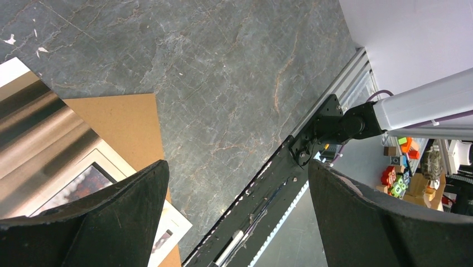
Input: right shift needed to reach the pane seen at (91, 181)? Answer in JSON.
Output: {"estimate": false}
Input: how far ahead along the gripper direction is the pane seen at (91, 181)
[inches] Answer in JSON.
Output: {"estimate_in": 2.4}
